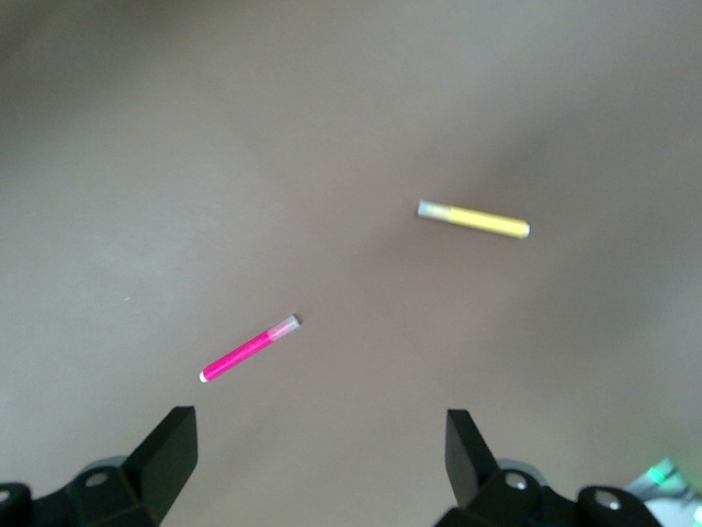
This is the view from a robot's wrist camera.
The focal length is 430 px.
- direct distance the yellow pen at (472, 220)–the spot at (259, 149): 253 millimetres
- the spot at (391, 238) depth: 492 millimetres
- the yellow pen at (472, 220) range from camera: 491 millimetres
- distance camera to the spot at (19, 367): 490 millimetres
